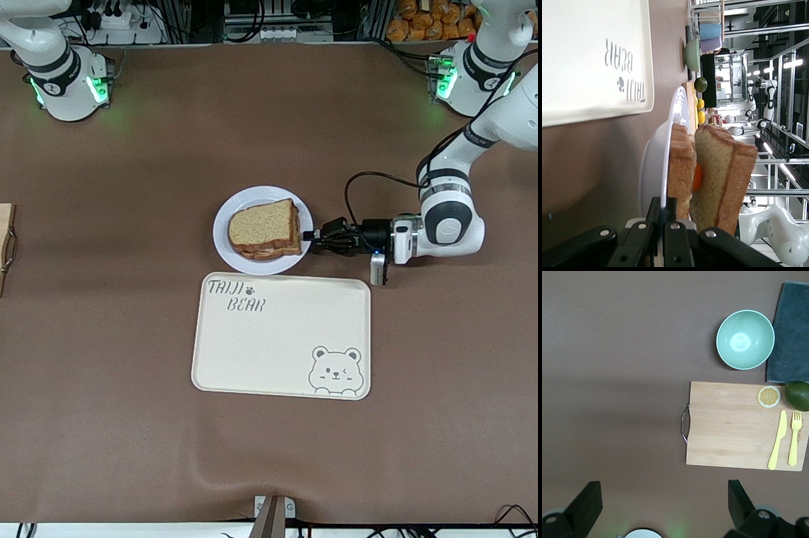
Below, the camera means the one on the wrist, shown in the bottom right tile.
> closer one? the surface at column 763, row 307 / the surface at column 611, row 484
The surface at column 763, row 307.
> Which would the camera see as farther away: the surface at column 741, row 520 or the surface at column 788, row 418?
The surface at column 788, row 418.
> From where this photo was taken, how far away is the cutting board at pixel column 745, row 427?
Around 57.9cm.
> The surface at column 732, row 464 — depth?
Around 60.4cm.
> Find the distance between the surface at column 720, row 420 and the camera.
Around 57.9cm.
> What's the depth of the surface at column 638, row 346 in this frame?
Around 55.9cm.
